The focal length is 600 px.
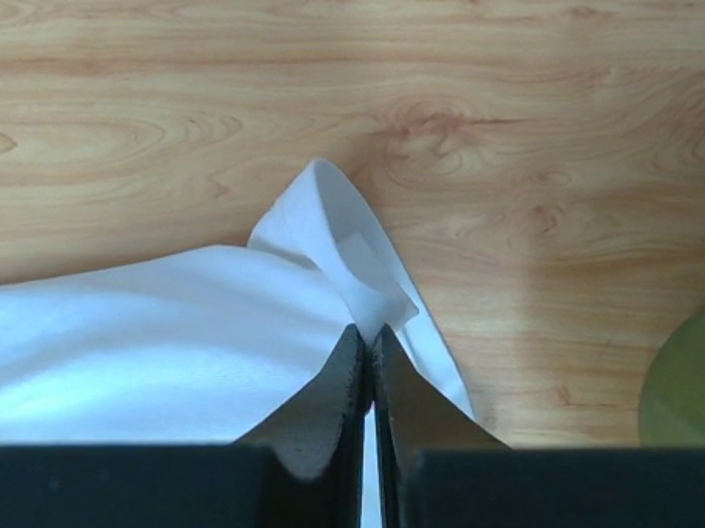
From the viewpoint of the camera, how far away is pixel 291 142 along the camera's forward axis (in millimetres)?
245

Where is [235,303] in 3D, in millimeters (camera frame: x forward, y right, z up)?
(243, -47, -16)

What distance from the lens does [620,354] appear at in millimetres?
250

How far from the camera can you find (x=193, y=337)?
24.1cm

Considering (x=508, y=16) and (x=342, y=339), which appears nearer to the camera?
(x=342, y=339)

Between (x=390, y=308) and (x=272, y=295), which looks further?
(x=272, y=295)

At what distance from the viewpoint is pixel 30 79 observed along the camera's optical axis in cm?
24.7

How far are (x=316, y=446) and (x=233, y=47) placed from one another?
0.668 feet

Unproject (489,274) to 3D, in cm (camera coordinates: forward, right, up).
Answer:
(24.8, 5.7, -0.4)

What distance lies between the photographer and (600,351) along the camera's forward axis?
250 mm

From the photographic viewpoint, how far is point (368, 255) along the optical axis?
0.233 meters

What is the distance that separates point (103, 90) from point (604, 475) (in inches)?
10.09

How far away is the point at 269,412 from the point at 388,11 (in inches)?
6.62

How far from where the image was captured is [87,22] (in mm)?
243

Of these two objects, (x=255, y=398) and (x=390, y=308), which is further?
(x=255, y=398)

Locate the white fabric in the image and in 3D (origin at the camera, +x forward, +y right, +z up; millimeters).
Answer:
(120, 339), at (241, -92, -30)

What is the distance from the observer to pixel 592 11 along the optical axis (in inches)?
9.24

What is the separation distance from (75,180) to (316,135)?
101 mm
